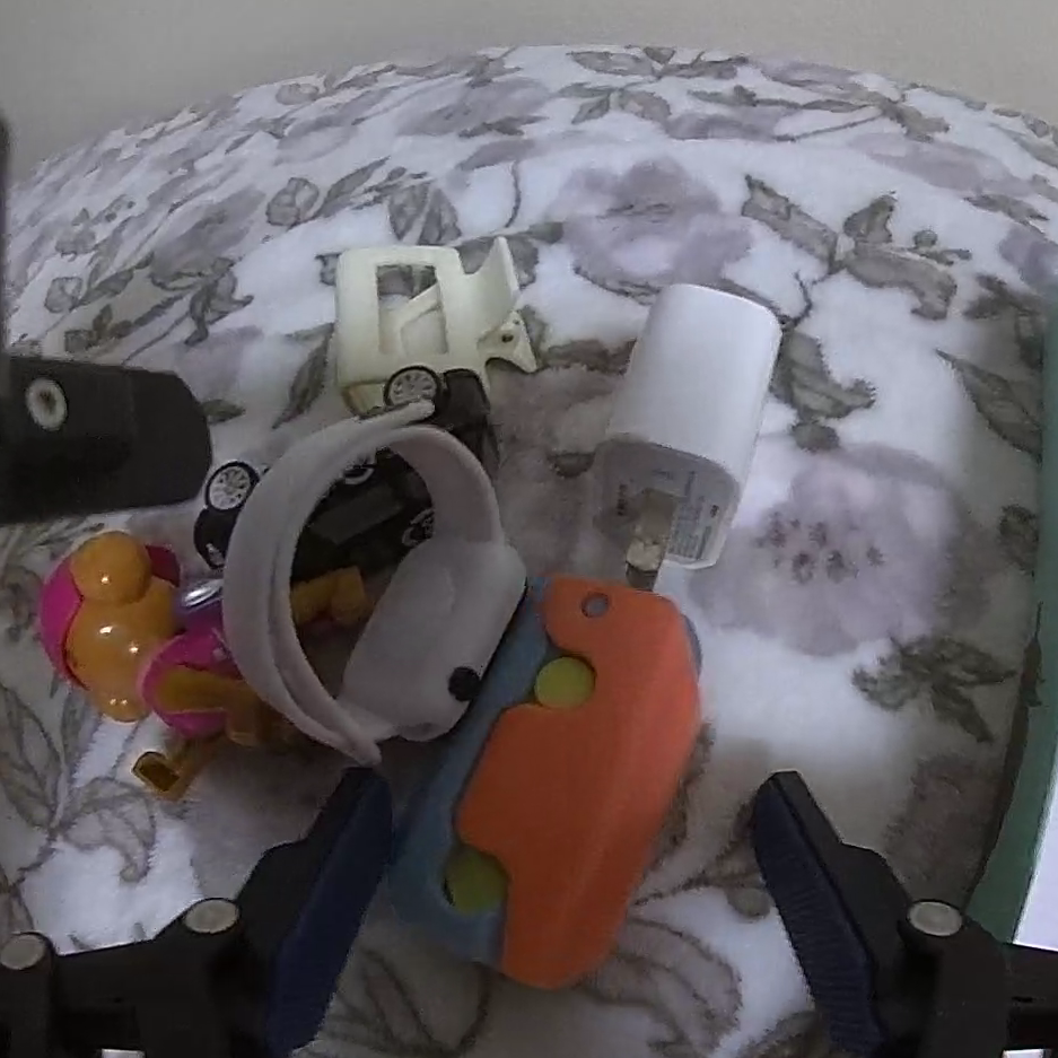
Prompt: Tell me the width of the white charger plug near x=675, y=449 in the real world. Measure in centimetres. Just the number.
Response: 2.5

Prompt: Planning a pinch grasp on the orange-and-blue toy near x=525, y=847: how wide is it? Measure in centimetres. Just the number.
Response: 3.9

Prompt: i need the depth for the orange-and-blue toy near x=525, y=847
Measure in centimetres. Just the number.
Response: 10.5

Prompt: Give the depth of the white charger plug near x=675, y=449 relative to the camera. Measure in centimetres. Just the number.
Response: 11.3

